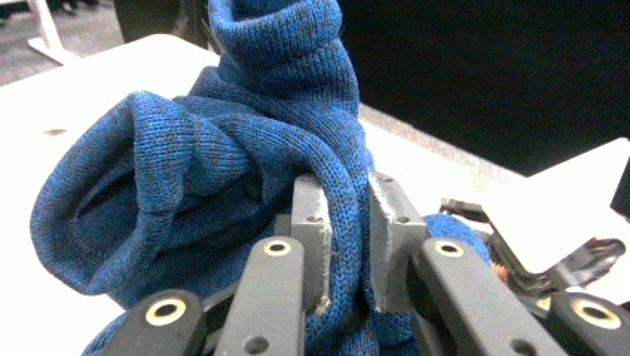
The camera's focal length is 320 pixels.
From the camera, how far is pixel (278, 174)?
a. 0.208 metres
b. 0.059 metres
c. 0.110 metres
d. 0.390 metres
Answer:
c
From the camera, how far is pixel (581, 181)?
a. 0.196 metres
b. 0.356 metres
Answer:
a
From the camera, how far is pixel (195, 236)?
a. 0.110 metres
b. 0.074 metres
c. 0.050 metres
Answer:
a
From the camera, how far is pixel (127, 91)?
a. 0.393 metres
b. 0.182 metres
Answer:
a
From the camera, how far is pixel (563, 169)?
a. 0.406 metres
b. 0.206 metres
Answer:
b
